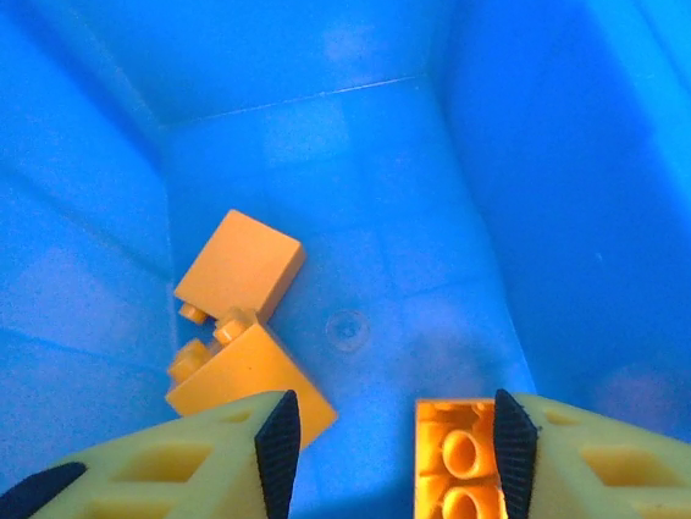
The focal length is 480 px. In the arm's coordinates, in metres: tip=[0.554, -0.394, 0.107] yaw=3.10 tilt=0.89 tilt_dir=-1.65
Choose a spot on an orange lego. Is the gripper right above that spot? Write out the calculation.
Orange lego: at (454, 469)
Where the gripper would land: (387, 432)
Offset right in the picture ≈ 0.019 m
Offset up in the picture ≈ -0.011 m
Picture right, in the arm's axes = (cos(yaw), sin(yaw)) = (cos(3.10), sin(3.10)) = (-0.999, 0.042)
Picture up, in the arm's axes = (-sin(yaw), cos(yaw)) = (-0.042, -0.999)
Move = offset right × picture right + offset up × picture up = 0.019 × (-0.999, 0.042) + (-0.011) × (-0.042, -0.999) = (-0.019, 0.012) m
New position = tip + move = (0.554, -0.394) + (-0.019, 0.012) = (0.535, -0.382) m
Length of the move = √((-0.019)² + 0.012²) = 0.022 m
Lined up (within 0.02 m)? 0.022 ≥ 0.02, so no
